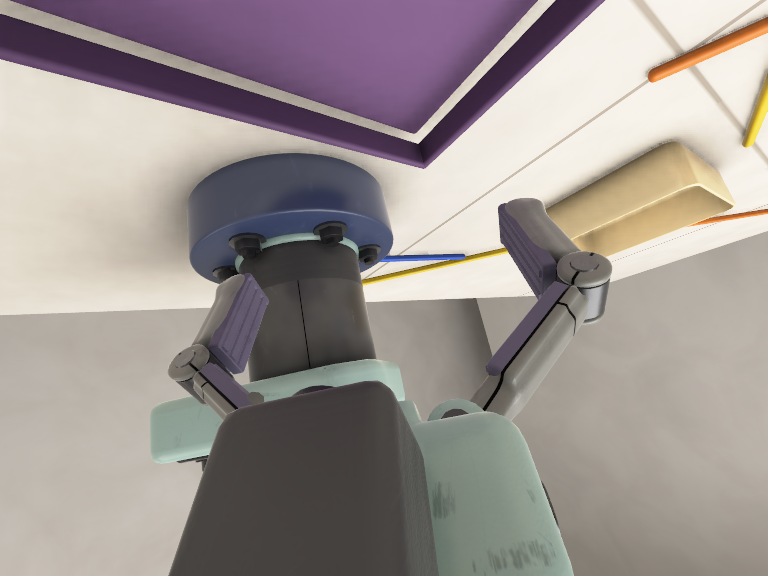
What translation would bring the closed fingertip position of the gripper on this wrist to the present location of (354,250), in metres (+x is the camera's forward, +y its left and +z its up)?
(0.169, 0.022, 0.020)

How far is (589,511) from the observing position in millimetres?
2041

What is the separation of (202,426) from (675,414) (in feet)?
7.297

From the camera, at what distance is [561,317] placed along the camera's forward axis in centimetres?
7.8

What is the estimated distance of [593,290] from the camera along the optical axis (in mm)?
83

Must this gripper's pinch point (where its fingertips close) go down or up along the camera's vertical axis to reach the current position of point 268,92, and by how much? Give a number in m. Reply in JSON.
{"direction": "up", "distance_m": 0.095}

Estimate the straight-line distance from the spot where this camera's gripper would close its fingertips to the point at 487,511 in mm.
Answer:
95

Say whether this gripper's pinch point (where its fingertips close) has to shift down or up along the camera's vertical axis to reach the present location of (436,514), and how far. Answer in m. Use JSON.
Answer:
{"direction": "down", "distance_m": 0.043}

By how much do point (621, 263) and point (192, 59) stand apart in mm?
952

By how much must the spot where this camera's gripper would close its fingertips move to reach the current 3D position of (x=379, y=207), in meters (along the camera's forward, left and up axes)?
(0.145, 0.000, 0.052)

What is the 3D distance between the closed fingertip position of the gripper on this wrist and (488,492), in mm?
93

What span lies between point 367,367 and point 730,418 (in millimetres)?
2122

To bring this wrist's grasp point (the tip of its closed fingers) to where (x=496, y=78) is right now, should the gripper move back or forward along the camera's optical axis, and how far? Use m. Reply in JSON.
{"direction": "forward", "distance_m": 0.049}

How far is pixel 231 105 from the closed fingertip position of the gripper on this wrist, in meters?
0.101

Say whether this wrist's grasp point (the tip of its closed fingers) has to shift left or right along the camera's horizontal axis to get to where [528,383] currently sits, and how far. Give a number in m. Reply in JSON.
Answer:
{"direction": "right", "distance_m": 0.034}

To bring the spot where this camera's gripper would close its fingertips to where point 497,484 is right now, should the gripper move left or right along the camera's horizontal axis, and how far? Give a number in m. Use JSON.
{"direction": "right", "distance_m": 0.020}

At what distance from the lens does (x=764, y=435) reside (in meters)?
1.468

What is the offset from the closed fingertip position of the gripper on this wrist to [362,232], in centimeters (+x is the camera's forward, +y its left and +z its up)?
(14.7, 1.3, 3.2)

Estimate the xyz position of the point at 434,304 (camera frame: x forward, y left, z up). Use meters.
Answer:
(2.974, -0.435, -0.142)

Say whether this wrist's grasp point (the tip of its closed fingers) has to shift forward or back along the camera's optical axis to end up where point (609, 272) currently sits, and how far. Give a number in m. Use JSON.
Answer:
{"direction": "back", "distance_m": 0.048}
